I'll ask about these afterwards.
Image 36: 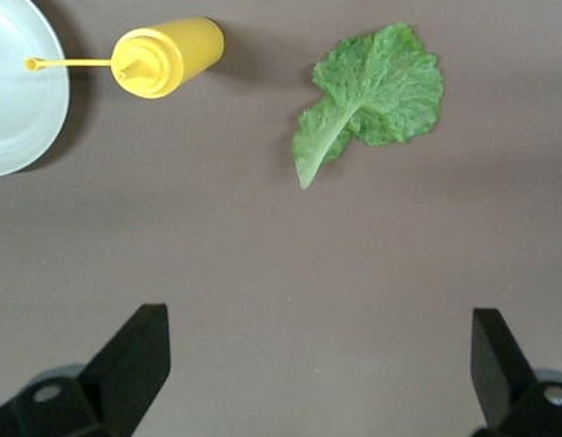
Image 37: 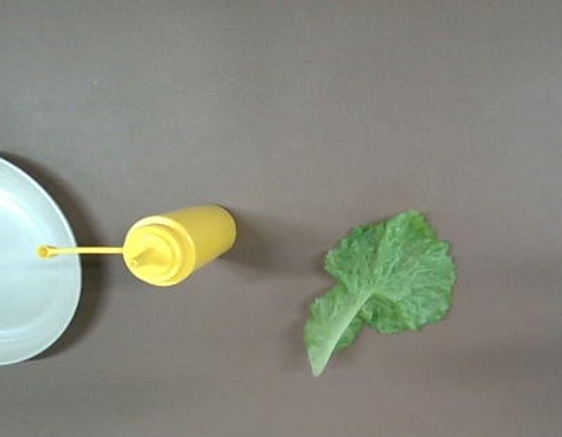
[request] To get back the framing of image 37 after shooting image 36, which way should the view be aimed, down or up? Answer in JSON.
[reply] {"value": "up"}
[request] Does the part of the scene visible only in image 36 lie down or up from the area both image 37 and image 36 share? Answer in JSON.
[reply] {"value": "down"}
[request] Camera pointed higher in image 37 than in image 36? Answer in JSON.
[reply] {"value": "yes"}
